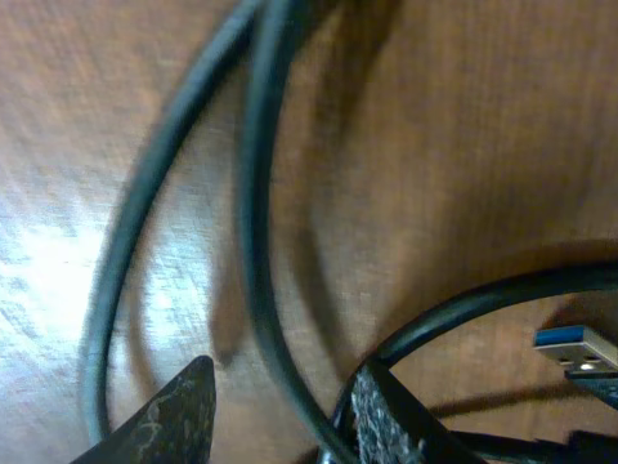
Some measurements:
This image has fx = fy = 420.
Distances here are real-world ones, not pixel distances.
### Work out how far the spot at pixel (438, 124) is from the spot at pixel (162, 250). No need to be exact.
0.06 m.

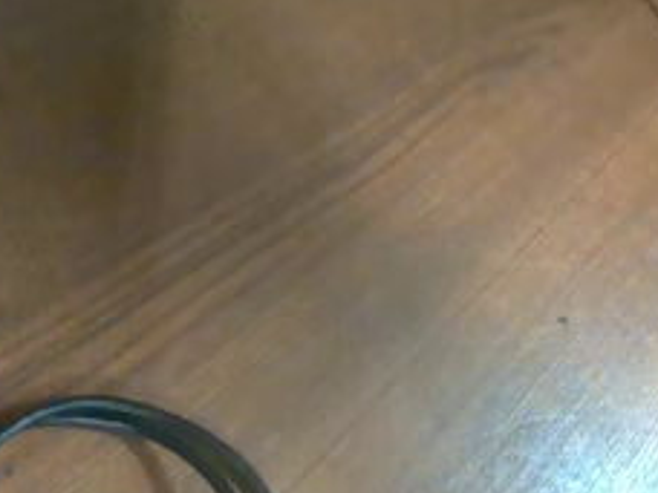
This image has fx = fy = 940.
### Work out how far the spot at pixel (373, 200) is from the spot at pixel (56, 113). No need to be exact.
0.15 m.

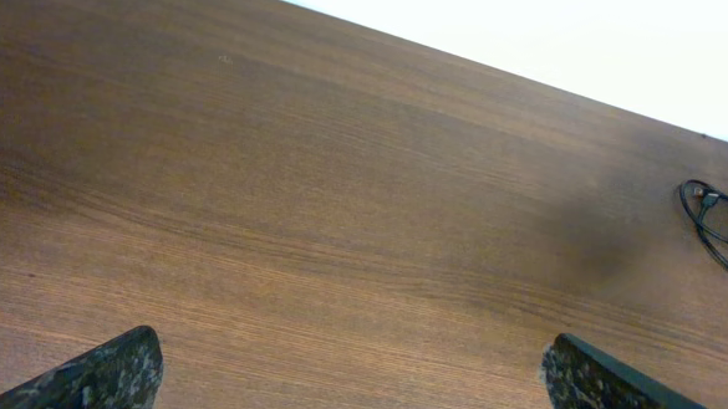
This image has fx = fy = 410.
### Work out how far the spot at pixel (695, 129) is from the spot at pixel (407, 103). No need to be exact.
0.55 m.

